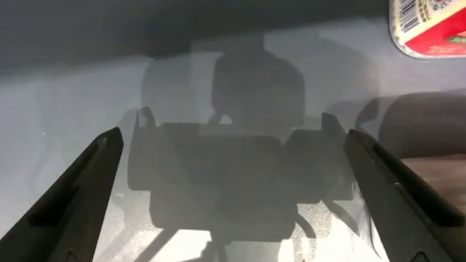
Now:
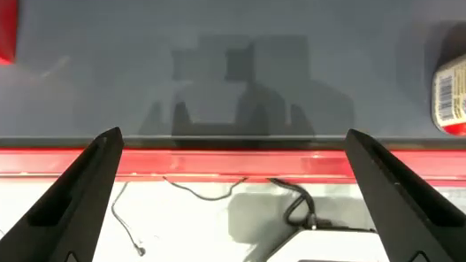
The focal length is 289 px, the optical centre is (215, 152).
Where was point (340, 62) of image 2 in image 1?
[263, 177]
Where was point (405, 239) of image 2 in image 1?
on the gripper
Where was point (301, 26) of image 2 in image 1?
[201, 128]
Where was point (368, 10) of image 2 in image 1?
[295, 92]
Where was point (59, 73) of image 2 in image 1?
out of view
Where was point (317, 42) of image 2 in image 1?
[227, 150]
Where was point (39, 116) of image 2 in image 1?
out of view
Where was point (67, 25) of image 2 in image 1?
out of view
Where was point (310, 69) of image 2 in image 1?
[221, 193]
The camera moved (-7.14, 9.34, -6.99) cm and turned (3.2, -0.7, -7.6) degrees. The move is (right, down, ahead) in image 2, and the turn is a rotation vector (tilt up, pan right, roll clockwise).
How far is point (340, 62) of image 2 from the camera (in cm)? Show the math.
Same point in image 1: (263, 177)
Lens distortion: small
Corrected for the turn = (263, 177) rotated by (-3.2, 0.7, 7.6) degrees = (262, 200)
Shift in y = 200 - 62 = 138 px
Pixels from centre = 200 - 152 = 48 px
Depth = (focal length · move down - pixels from centre · move ahead) / shift = (289 · 9.34 - 48 · (-6.99)) / 138 = (2699.26 - (-335.52)) / 138 = 3034.78 / 138 = 22.0 cm
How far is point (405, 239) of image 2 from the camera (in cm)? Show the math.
Same point in image 1: it moves with the camera, so can't triangulate
Depth by eye ≈ 8.4 cm
